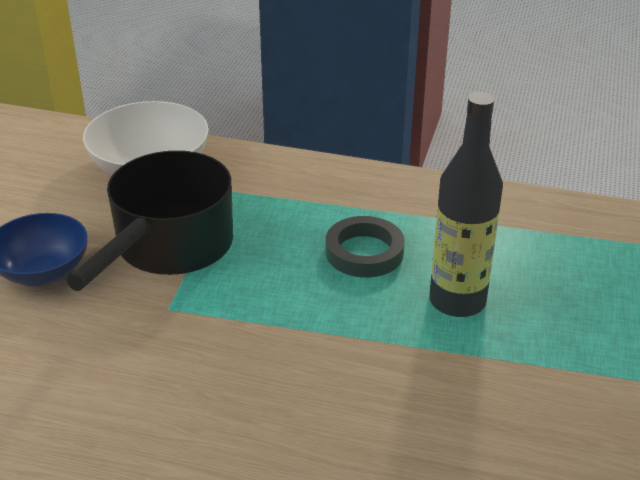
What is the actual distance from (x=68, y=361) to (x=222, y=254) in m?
0.270

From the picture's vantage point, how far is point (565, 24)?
4094 millimetres

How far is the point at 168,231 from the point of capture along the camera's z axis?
1283 millimetres

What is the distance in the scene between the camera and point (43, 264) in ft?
4.401

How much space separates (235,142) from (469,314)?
1.777 feet

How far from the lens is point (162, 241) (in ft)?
4.244

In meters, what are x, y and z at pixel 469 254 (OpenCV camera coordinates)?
(0.184, 0.018, 1.200)

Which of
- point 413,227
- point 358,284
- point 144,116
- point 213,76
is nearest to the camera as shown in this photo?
point 358,284

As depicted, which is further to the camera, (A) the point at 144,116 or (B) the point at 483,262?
(A) the point at 144,116

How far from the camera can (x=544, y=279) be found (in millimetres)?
1324

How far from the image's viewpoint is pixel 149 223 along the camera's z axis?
1277 millimetres

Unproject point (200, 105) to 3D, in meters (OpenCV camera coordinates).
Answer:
(-0.435, -0.490, 3.542)

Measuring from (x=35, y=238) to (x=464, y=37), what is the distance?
292.8cm

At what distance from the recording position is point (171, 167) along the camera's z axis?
141.8cm

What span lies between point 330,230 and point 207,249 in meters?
0.176

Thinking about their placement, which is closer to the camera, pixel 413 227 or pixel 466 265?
pixel 466 265

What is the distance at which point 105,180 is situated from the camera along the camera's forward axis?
1.513 meters
